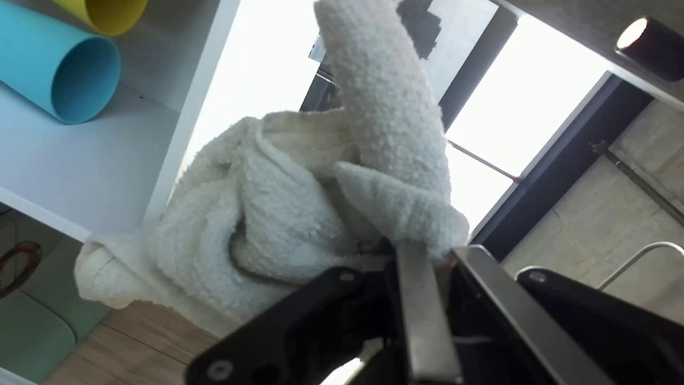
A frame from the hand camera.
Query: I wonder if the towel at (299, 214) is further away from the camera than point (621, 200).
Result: No.
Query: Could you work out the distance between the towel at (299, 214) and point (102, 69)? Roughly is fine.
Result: 0.3 m.
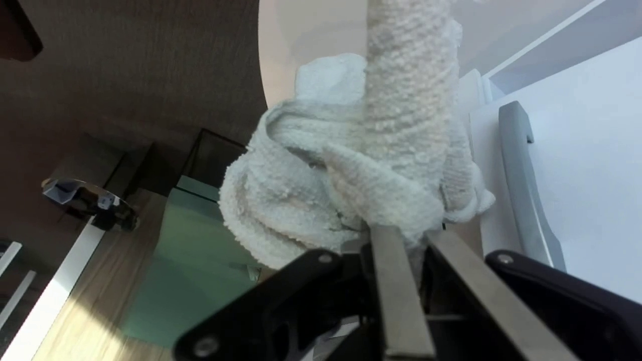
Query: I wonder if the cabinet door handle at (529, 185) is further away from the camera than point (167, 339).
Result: No.
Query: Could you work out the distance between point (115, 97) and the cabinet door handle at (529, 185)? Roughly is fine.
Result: 1.8 m.
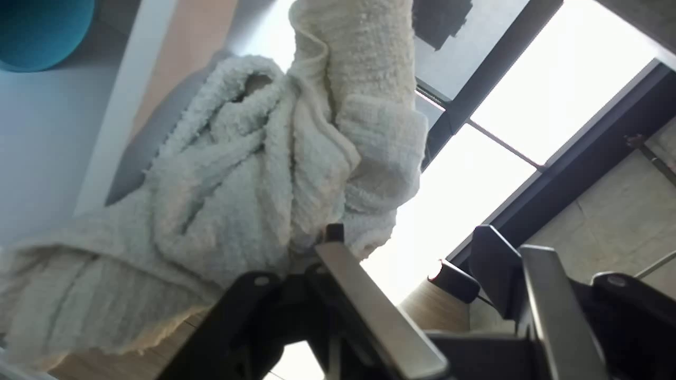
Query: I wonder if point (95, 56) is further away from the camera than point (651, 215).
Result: No.
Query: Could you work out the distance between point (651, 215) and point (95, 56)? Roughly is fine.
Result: 3.0 m.
